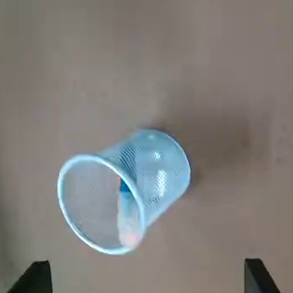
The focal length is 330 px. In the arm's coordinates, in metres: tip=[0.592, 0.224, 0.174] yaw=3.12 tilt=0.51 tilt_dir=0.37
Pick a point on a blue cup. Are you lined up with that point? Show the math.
Blue cup: pixel (124, 191)
Going straight down, the gripper lands at: (247, 155)
Error right in the image ≈ -0.075 m
Error up in the image ≈ -0.015 m
Image right, in the arm's axes = (cos(yaw), sin(yaw)) = (cos(3.12), sin(3.12)) = (-1.000, 0.022)
Image up, in the arm's axes = (-sin(yaw), cos(yaw)) = (-0.022, -1.000)
Move = error right × image right + error up × image up = -0.075 × (-1.000, 0.022) + (-0.015) × (-0.022, -1.000) = (0.075, 0.013) m
New position = tip + move = (0.592, 0.224) + (0.075, 0.013) = (0.667, 0.237) m
Length of the move = √(0.075² + 0.013²) = 0.076 m
Lined up (within 0.02 m)? 0.076 ≥ 0.02, so no
